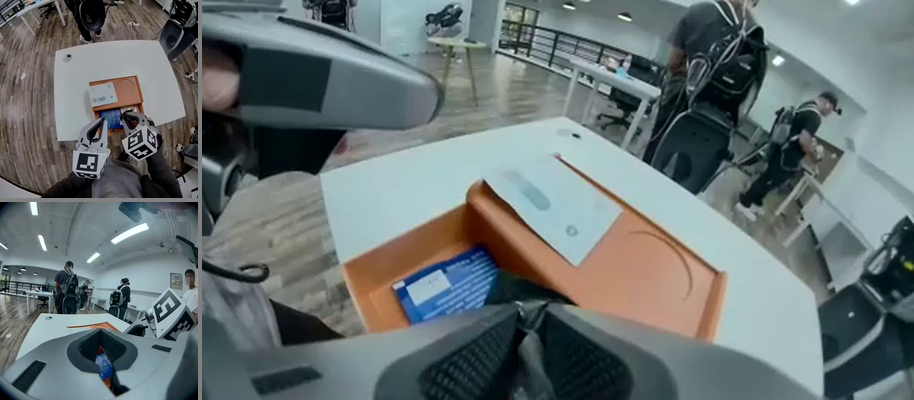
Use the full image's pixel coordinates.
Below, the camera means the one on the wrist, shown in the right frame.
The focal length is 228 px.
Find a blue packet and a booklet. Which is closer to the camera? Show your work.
Blue packet: pixel (445, 287), depth ≈ 18.7 cm
Booklet: pixel (555, 199), depth ≈ 22.1 cm
Compare the depths: 18.7 < 22.1
Answer: blue packet
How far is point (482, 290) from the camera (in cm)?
19.4
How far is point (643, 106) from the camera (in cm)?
175.8
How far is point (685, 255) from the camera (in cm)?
20.8
